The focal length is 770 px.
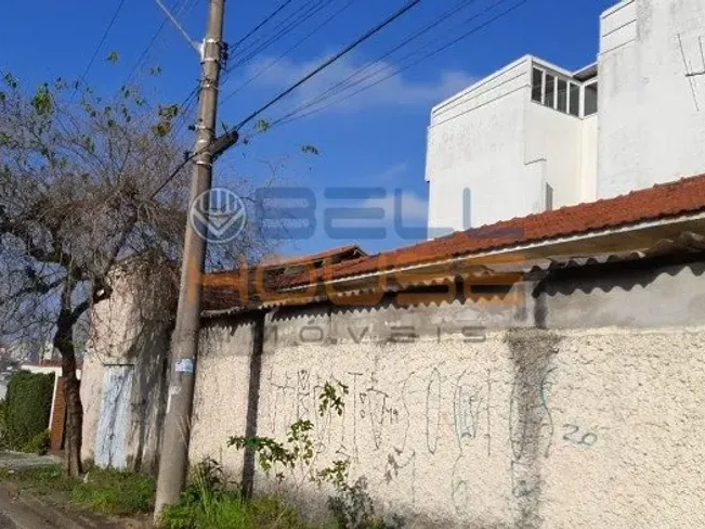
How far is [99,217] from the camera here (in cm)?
1096

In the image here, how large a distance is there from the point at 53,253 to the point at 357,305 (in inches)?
228

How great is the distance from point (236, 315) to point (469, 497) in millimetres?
4912

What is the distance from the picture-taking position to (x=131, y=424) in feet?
43.0

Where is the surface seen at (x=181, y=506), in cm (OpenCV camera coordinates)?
(-177, 251, 802)

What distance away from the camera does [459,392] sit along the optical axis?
616 centimetres

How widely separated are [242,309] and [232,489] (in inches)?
85.9

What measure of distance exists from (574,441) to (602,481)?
33 centimetres

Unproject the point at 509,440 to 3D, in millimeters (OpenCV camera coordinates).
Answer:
(1144, 1282, 5627)

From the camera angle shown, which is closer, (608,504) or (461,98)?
(608,504)

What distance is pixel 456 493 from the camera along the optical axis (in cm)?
603

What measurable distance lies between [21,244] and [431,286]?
722 centimetres

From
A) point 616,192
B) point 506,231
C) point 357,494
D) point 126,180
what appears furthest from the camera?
point 616,192

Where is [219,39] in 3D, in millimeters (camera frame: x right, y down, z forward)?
(-1602, -2703, 9313)

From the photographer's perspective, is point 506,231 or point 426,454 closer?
point 426,454

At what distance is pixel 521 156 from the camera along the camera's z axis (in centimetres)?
1873

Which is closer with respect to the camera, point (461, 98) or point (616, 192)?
point (616, 192)

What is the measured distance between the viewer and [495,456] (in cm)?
573

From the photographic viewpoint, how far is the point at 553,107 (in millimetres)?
19304

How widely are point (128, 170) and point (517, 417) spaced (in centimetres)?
789

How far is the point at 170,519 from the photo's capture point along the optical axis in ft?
25.6

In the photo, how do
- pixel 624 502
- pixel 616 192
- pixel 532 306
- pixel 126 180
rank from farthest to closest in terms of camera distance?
pixel 616 192 → pixel 126 180 → pixel 532 306 → pixel 624 502

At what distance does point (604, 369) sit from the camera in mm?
5047
